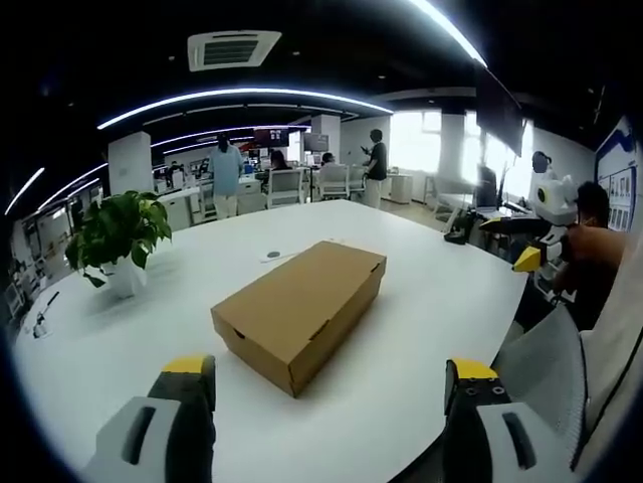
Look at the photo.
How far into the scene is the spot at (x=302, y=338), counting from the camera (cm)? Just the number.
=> 22.9
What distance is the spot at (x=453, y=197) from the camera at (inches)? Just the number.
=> 76.2
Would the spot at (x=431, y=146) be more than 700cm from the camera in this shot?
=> Nope.
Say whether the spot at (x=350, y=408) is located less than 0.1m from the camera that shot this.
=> Nope.
